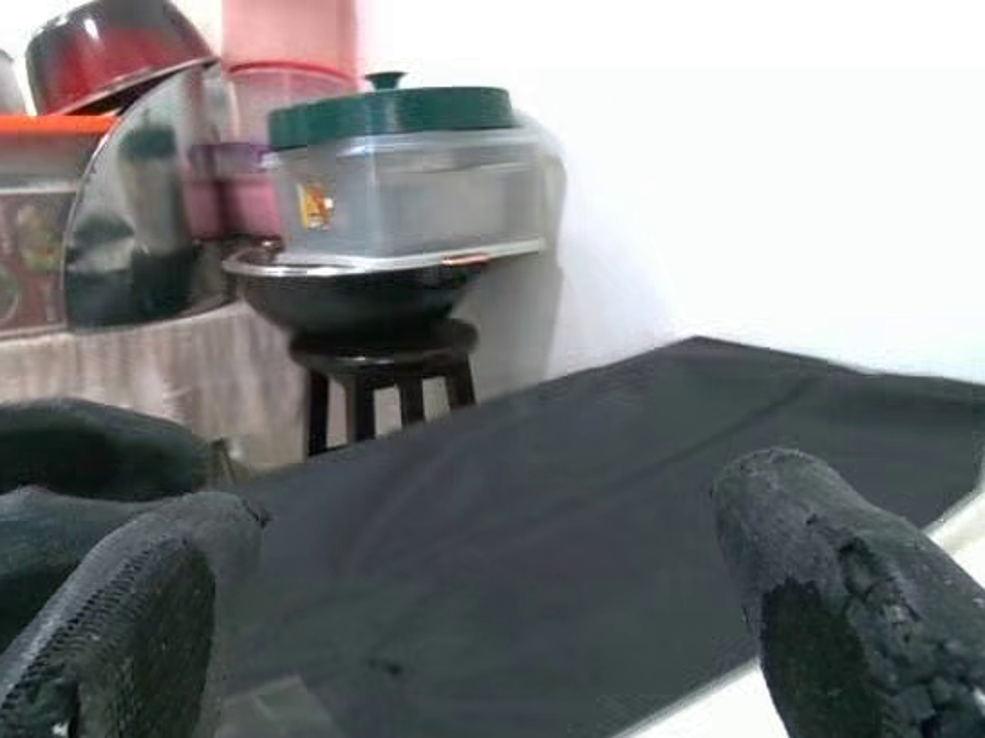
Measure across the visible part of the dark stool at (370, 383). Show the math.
Actual size ≈ 23.6 cm
Edges: (307, 395), (469, 367)
Size in pixels = √((469 - 307)² + (395 - 367)²) = 164 px
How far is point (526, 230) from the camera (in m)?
0.960
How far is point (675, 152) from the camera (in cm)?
83.3
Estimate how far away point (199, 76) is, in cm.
108.1
